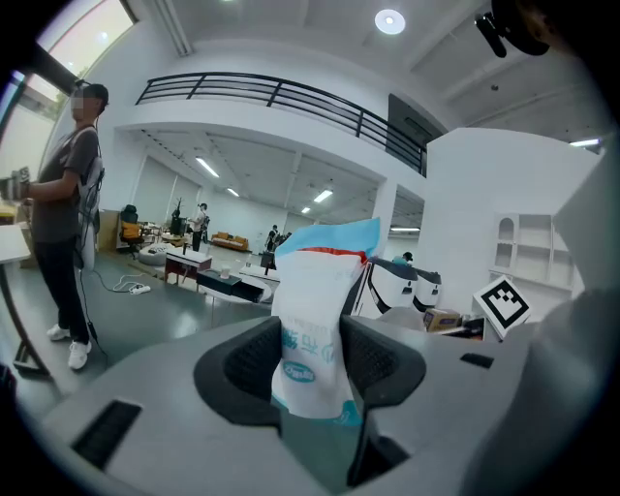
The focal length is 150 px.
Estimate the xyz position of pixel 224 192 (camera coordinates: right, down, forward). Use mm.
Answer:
(-3842, -2444, 5855)

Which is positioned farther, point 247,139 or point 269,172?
point 269,172

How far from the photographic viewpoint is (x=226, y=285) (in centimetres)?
80.4

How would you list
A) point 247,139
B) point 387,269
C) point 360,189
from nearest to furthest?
point 387,269
point 247,139
point 360,189

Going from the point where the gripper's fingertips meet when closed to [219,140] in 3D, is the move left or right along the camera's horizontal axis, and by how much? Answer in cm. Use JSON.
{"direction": "left", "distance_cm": 197.9}

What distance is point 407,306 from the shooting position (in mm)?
1378

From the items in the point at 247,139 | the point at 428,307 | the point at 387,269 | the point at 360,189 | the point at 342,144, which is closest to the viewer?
the point at 387,269

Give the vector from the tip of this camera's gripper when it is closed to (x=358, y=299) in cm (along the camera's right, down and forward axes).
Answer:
(54.6, 54.8, 143.6)

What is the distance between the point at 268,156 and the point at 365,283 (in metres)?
3.26

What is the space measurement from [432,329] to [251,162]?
4878 millimetres

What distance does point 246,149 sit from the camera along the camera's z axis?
281.2 centimetres

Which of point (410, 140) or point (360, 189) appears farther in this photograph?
point (360, 189)

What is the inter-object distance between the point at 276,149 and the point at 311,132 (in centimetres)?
104.6

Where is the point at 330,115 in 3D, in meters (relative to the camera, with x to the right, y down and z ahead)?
(0.387, -2.378, 2.127)

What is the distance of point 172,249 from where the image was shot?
1795 millimetres

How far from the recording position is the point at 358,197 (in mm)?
4232

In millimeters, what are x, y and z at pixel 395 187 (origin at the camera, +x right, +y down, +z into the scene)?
(1545, -1059, 2306)

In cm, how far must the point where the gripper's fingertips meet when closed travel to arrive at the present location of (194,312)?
206.1

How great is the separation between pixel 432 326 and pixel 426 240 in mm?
1675

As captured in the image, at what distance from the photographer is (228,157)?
10.755 feet

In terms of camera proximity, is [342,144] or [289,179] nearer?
[342,144]

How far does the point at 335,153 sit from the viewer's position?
2.02 meters

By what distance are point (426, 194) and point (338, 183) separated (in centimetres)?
213.0

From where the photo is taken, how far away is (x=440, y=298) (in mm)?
1707

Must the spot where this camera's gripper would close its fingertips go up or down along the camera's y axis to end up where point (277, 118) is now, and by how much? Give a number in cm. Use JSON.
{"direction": "up", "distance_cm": 198.4}

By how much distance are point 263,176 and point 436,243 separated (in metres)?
4.87

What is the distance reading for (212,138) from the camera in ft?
7.81
